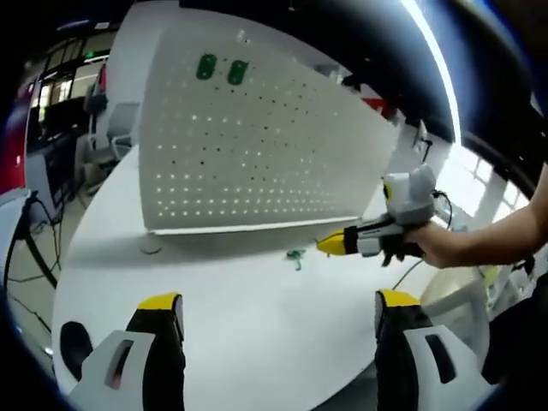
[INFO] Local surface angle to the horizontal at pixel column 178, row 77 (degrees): 90 degrees
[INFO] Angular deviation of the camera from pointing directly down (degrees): 62 degrees
